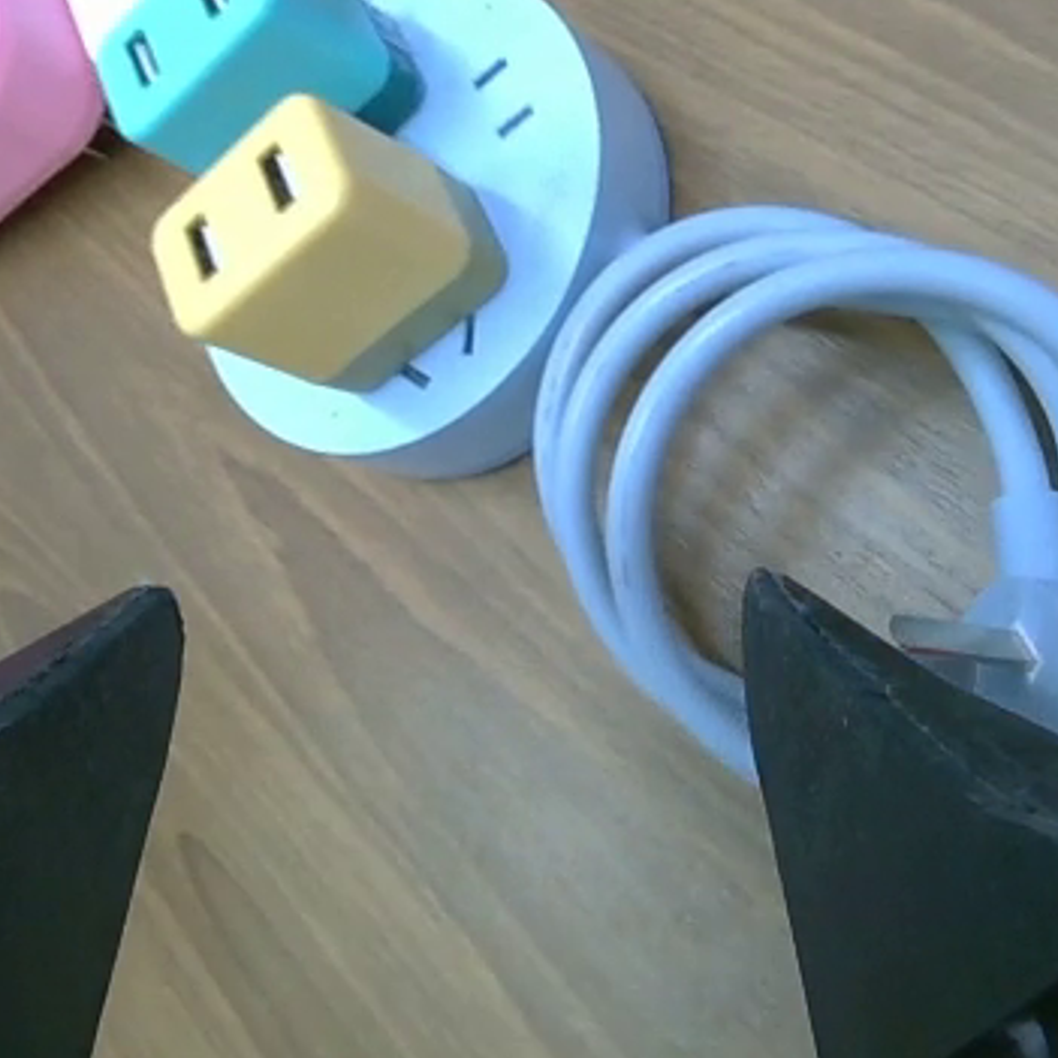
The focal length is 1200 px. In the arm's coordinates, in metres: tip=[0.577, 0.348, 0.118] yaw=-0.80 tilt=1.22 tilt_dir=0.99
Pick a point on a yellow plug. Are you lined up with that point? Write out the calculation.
Yellow plug: pixel (321, 239)
Spot straight below the gripper: (634, 647)
Offset right in the image ~ -0.026 m
Offset up in the image ~ 0.058 m
Image right, in the arm's axes = (cos(yaw), sin(yaw)) = (cos(-0.80), sin(-0.80)) = (0.697, -0.717)
Image up, in the arm's axes = (-sin(yaw), cos(yaw)) = (0.717, 0.697)
Move = offset right * image right + offset up * image up = -0.026 * (0.697, -0.717) + 0.058 * (0.717, 0.697) = (0.023, 0.059) m
Target = tip + move = (0.577, 0.348) + (0.023, 0.059) = (0.600, 0.407) m
Distance to move = sqrt(0.023**2 + 0.059**2) = 0.063 m
Lined up (within 0.02 m)? 0.063 >= 0.02, so no
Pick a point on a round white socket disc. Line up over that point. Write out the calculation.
Round white socket disc: pixel (559, 113)
Spot straight below the gripper: (634, 647)
Offset right in the image ~ -0.005 m
Offset up in the image ~ 0.093 m
Image right, in the arm's axes = (cos(yaw), sin(yaw)) = (cos(-0.80), sin(-0.80)) = (0.697, -0.717)
Image up, in the arm's axes = (-sin(yaw), cos(yaw)) = (0.717, 0.697)
Move = offset right * image right + offset up * image up = -0.005 * (0.697, -0.717) + 0.093 * (0.717, 0.697) = (0.063, 0.068) m
Target = tip + move = (0.577, 0.348) + (0.063, 0.068) = (0.640, 0.416) m
Distance to move = sqrt(0.063**2 + 0.068**2) = 0.093 m
Lined up already (within 0.02 m)? 0.093 >= 0.02, so no
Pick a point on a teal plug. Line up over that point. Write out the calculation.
Teal plug: pixel (230, 37)
Spot straight below the gripper: (634, 647)
Offset right in the image ~ -0.043 m
Offset up in the image ~ 0.098 m
Image right, in the arm's axes = (cos(yaw), sin(yaw)) = (cos(-0.80), sin(-0.80)) = (0.697, -0.717)
Image up, in the arm's axes = (-sin(yaw), cos(yaw)) = (0.717, 0.697)
Move = offset right * image right + offset up * image up = -0.043 * (0.697, -0.717) + 0.098 * (0.717, 0.697) = (0.040, 0.099) m
Target = tip + move = (0.577, 0.348) + (0.040, 0.099) = (0.617, 0.447) m
Distance to move = sqrt(0.040**2 + 0.099**2) = 0.107 m
Lined up already (within 0.02 m)? 0.107 >= 0.02, so no
